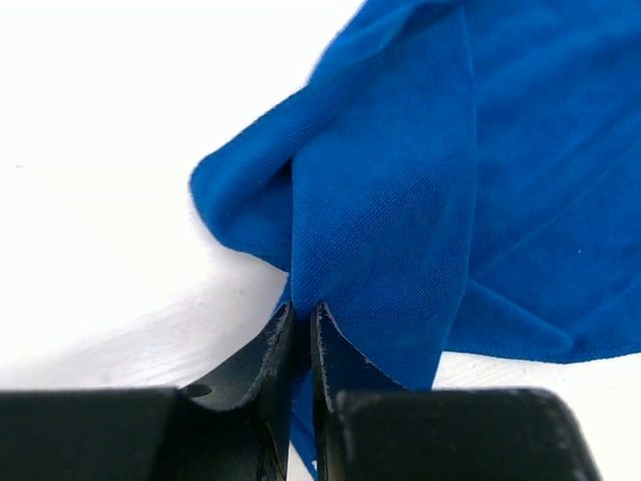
- Given 6.9 centimetres, is the point at (371,214) nearer the camera than that?
A: No
B: Yes
- A
- Given 10 centimetres, is the point at (556,328) nearer the camera than that?
A: Yes
B: No
- B
- Given 8.4 centimetres, is the point at (112,303) nearer the camera than that?
A: Yes
B: No
- B
- Given 30 centimetres, is the point at (582,181) nearer the camera than that?
A: No
B: Yes
- B
- Given 43 centimetres, is the point at (149,287) nearer the camera than that?
A: Yes
B: No
- A
- Given 10 centimetres, is the point at (188,78) nearer the camera than that?
A: No
B: Yes
- A
- Find the distance between the point at (458,245) and the camera.
A: 5 centimetres
B: 12 centimetres
C: 7 centimetres
D: 19 centimetres
- D
- need distance the point at (582,181) to the point at (371,214)
A: 21 centimetres
B: 30 centimetres
C: 14 centimetres
- C
